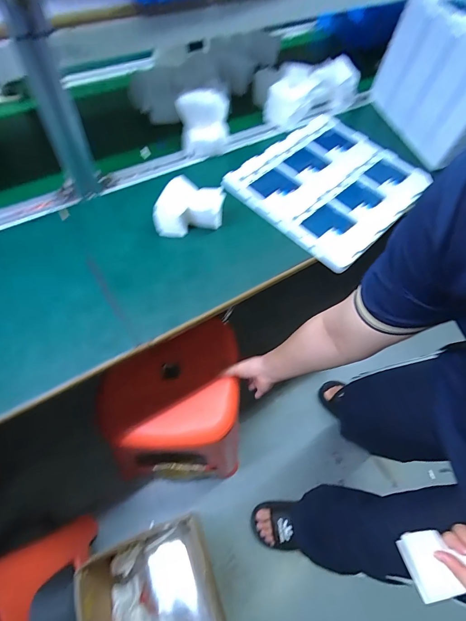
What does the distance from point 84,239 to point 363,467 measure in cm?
103.6

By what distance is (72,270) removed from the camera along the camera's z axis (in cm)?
51.2

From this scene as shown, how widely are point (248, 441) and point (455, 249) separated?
95.6cm

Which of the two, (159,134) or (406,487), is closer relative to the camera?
(159,134)

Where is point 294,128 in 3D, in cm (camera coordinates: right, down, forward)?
(13.2, -39.3, 70.1)

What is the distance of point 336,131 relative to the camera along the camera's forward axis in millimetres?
701

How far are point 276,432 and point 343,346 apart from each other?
72.4cm

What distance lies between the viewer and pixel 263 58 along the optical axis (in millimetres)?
739

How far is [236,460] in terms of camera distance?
3.390 ft

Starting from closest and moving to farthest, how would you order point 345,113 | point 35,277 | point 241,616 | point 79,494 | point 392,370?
point 35,277, point 392,370, point 345,113, point 241,616, point 79,494

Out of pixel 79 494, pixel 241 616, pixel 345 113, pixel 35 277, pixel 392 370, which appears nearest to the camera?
pixel 35 277

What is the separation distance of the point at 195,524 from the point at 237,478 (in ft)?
0.558

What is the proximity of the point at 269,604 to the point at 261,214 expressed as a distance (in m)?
1.020

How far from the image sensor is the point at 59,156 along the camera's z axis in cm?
53.9

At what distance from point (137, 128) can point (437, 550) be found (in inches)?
31.99

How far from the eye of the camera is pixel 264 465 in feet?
3.382

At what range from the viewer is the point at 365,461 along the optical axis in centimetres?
104.7

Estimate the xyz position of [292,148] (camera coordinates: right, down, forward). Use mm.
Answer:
(121, -328, 658)

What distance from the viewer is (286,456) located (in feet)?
3.439

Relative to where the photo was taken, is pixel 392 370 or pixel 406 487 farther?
pixel 406 487

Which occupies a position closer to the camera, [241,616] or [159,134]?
[159,134]

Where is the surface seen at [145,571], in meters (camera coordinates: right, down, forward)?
(-0.221, 0.658, 0.821)

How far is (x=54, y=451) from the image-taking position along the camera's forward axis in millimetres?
999
